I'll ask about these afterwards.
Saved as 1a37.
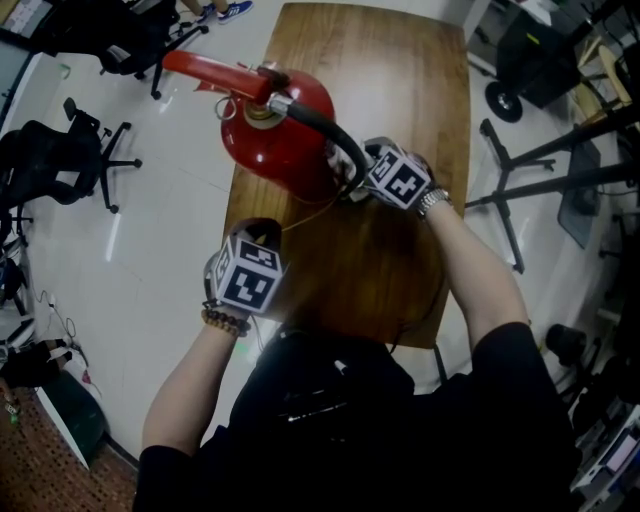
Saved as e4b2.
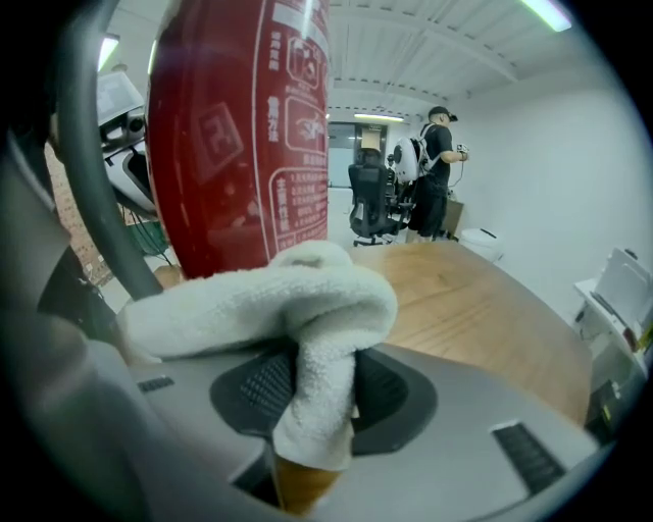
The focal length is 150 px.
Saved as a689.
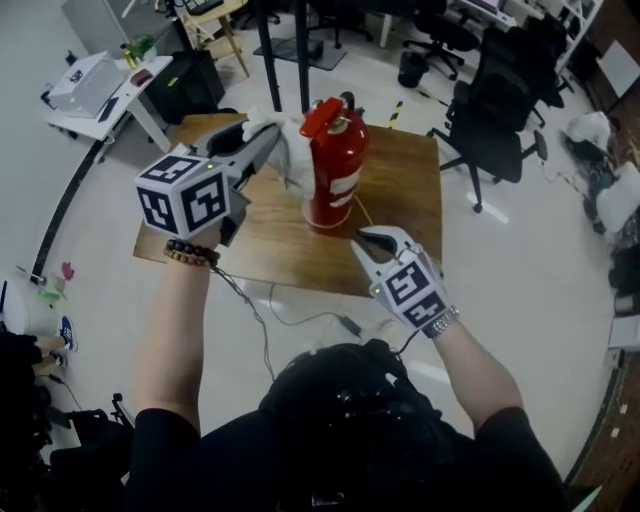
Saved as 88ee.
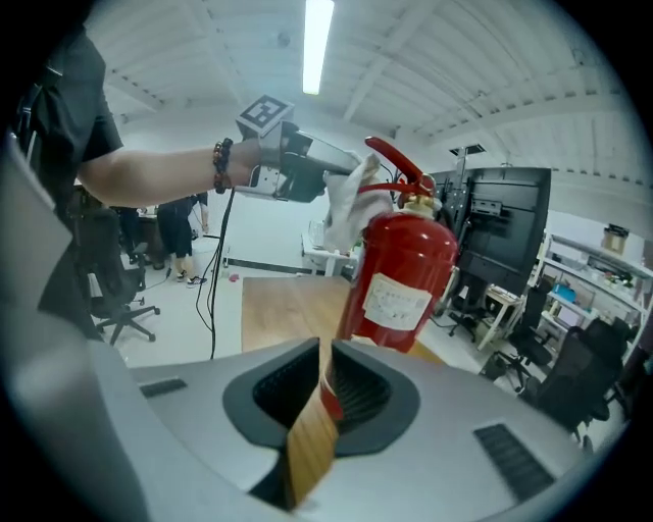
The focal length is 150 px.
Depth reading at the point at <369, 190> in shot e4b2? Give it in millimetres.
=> The point at <369, 190> in shot e4b2 appears at a camera distance of 1347 mm.
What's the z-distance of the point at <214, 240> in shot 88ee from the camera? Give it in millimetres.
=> From where the picture was taken, the point at <214, 240> in shot 88ee is about 2013 mm away.
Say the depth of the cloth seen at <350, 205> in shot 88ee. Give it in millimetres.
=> The distance between the lens and the cloth seen at <350, 205> in shot 88ee is 178 mm.
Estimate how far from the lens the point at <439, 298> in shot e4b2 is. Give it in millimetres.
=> Measured from the camera, the point at <439, 298> in shot e4b2 is 243 mm away.
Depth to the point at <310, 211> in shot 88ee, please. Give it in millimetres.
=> The camera sees the point at <310, 211> in shot 88ee at a depth of 2354 mm.
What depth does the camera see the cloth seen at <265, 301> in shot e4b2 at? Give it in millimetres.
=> The z-distance from the camera to the cloth seen at <265, 301> in shot e4b2 is 68 mm.
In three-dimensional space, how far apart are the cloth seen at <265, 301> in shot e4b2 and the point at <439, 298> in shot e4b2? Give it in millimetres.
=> Straight-line distance, the cloth seen at <265, 301> in shot e4b2 to the point at <439, 298> in shot e4b2: 304 mm.
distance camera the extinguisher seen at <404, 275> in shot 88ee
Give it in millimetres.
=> As far as I can tell, the extinguisher seen at <404, 275> in shot 88ee is 153 mm from the camera.
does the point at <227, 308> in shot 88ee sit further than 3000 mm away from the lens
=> No.
